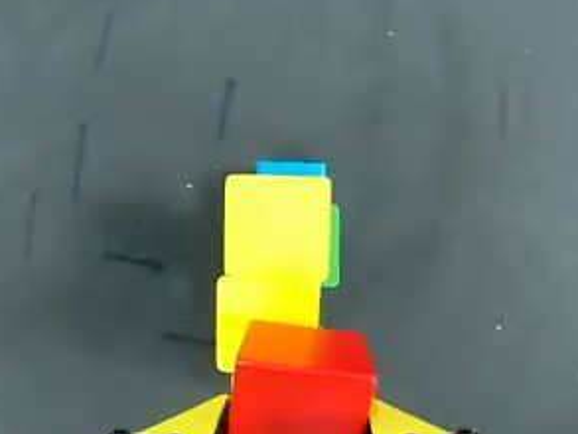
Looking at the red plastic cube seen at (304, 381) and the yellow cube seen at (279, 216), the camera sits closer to the red plastic cube.
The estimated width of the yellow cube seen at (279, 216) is 3.1 cm.
